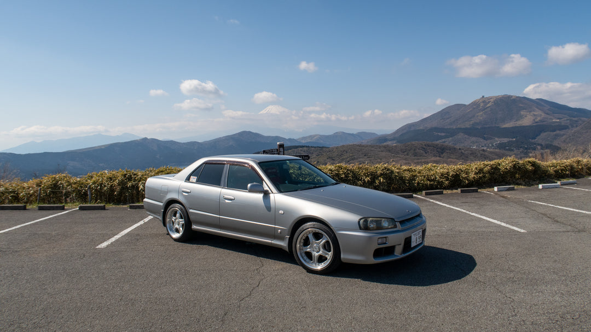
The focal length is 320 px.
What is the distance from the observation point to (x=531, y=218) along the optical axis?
6.73 m

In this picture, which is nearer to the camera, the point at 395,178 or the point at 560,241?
the point at 560,241

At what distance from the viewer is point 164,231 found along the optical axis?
241 inches

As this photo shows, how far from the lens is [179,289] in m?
3.54

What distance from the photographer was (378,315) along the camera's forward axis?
9.44 feet

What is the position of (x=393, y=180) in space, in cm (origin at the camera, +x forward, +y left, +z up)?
(1102, -338, -51)

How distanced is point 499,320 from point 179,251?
4101 millimetres

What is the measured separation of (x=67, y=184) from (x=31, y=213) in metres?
1.85

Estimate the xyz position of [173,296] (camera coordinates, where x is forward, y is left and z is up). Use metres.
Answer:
(3.36, 1.28, -1.37)

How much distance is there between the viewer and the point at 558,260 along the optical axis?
416 centimetres

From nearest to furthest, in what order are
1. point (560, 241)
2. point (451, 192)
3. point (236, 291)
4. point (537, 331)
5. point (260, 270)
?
point (537, 331)
point (236, 291)
point (260, 270)
point (560, 241)
point (451, 192)

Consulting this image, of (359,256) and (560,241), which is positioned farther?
(560,241)

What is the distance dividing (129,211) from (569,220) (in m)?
10.1

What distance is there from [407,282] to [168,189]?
4023mm

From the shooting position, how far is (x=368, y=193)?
458 cm

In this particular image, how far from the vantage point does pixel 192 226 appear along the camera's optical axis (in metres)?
5.16

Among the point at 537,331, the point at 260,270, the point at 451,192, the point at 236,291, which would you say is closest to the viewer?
the point at 537,331

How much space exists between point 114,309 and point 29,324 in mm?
653

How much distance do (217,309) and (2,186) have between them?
433 inches

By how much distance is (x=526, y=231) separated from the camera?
5.71 meters

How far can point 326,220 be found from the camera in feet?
12.4

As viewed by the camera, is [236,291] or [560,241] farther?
[560,241]

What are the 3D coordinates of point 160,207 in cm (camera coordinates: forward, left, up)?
(561, 237, -72)
